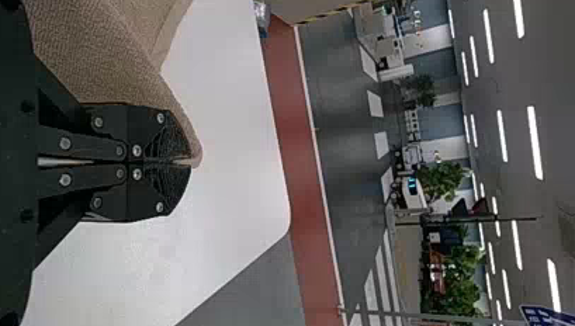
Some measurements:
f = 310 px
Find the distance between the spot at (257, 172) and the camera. The depth is 17.6 in.
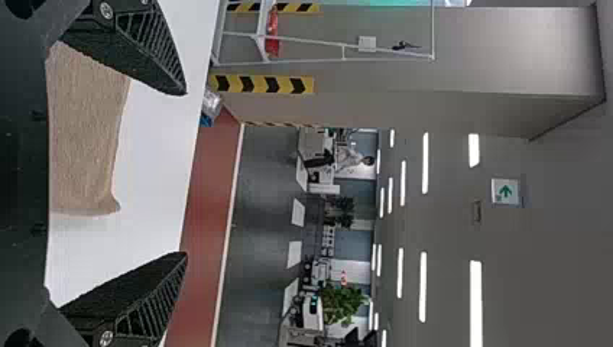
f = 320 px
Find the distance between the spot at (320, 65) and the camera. The depth is 87.8 in.
